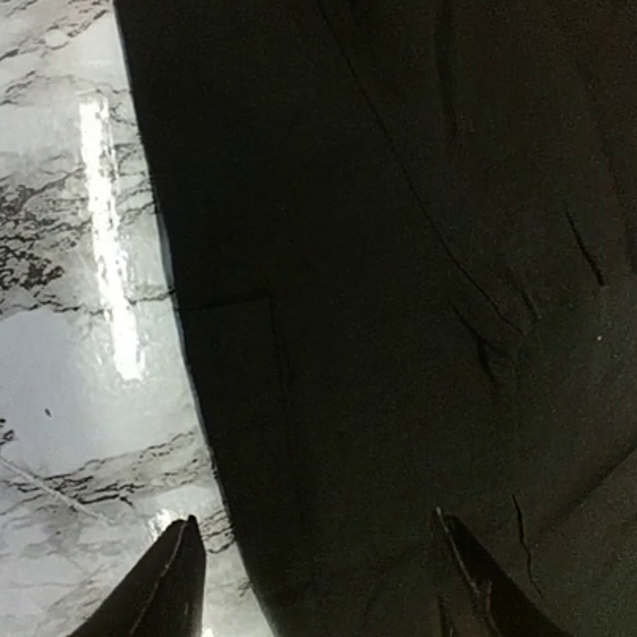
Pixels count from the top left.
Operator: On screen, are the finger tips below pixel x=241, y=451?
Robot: yes
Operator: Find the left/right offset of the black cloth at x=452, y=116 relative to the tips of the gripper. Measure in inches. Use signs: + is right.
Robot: 1.8
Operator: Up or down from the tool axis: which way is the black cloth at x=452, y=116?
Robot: up
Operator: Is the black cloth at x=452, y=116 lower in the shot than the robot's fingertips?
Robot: no
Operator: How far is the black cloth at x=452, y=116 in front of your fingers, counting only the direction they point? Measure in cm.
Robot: 10.6
